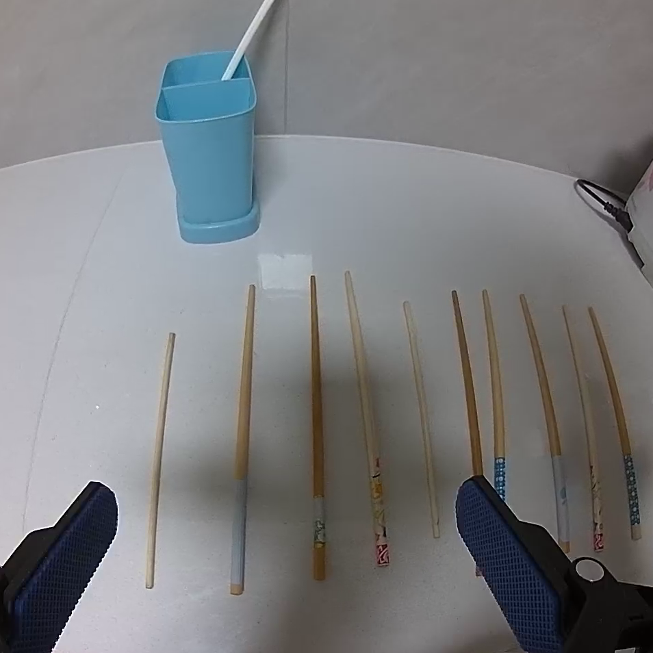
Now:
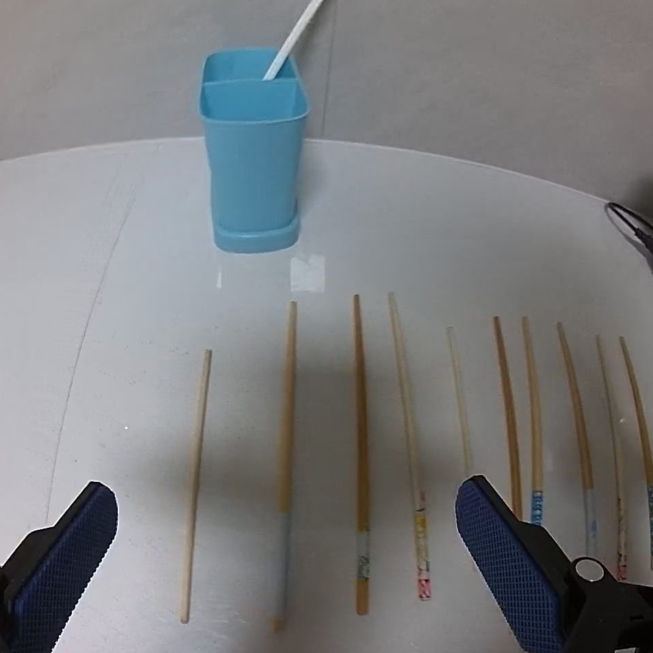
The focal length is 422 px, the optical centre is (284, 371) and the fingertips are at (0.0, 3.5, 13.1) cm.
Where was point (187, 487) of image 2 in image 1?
[151, 457]
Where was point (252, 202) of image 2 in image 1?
[213, 195]
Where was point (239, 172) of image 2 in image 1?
[195, 166]
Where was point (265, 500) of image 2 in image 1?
[224, 468]
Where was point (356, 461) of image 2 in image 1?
[312, 430]
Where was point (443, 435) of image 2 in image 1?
[399, 405]
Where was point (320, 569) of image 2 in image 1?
[277, 534]
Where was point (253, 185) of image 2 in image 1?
[210, 178]
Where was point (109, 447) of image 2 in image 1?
[81, 425]
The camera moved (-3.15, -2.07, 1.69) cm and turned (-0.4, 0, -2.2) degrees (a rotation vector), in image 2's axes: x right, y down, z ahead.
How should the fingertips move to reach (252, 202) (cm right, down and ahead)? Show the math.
In image 1: (213, 195)
Lens distortion: too large to triangulate
Depth ≈ 31.6 cm
Right of the camera ≈ -2.5 cm
Down from the camera ≈ -13.4 cm
Offset = (right, down, depth) − fingertips = (-2.5, -13.4, 31.6) − (0.0, 3.5, 13.1) = (-2.5, -16.9, 18.5) cm
Would closing now pinch that exact spot? no
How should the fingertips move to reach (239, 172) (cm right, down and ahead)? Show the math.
In image 1: (195, 166)
Lens distortion: too large to triangulate
Depth ≈ 28.4 cm
Right of the camera ≈ -3.3 cm
Down from the camera ≈ -14.7 cm
Offset = (right, down, depth) − fingertips = (-3.3, -14.7, 28.4) − (0.0, 3.5, 13.1) = (-3.3, -18.2, 15.3) cm
Would closing now pinch that exact spot? no
